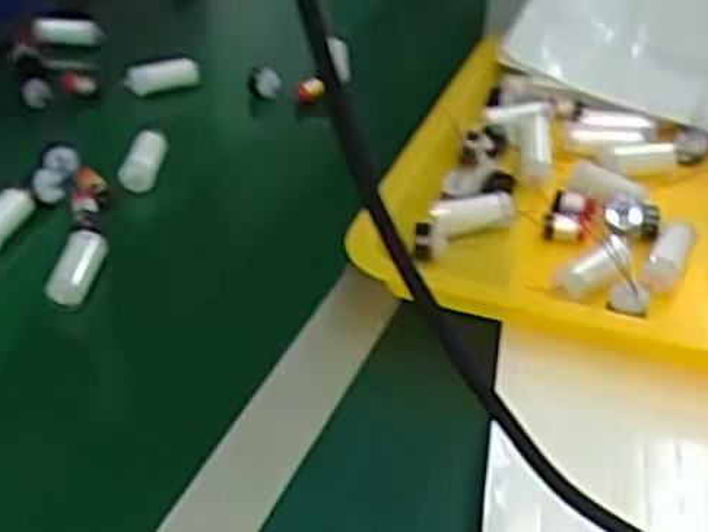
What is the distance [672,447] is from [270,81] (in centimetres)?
46.6

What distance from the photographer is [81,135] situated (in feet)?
2.813

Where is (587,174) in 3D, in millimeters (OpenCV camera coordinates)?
(146, -57, 618)

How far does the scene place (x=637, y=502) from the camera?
432mm

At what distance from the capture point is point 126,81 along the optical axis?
0.796m

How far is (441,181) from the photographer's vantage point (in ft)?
1.981

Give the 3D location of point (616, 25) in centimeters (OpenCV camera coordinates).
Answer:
(18.8, -17.2, 70.8)

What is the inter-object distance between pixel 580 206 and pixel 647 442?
17.8cm

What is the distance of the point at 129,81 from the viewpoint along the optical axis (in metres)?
0.796

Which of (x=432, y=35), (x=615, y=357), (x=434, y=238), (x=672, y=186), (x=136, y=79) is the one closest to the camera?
(x=615, y=357)

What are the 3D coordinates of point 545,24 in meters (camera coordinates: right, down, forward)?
(0.148, -0.188, 0.771)

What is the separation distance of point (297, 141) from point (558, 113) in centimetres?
24.4

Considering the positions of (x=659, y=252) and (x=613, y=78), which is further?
(x=613, y=78)

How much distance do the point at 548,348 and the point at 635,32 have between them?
0.300m

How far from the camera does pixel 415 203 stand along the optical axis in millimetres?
611

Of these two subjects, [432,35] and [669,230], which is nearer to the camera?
[669,230]

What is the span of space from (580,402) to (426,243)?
132 millimetres

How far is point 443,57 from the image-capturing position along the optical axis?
929 millimetres

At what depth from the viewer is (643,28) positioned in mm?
690

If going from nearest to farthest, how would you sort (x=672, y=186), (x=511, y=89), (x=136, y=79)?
(x=672, y=186), (x=511, y=89), (x=136, y=79)

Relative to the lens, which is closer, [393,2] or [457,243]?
[457,243]

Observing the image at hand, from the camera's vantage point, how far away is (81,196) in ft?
2.183

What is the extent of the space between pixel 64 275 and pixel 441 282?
0.714 ft
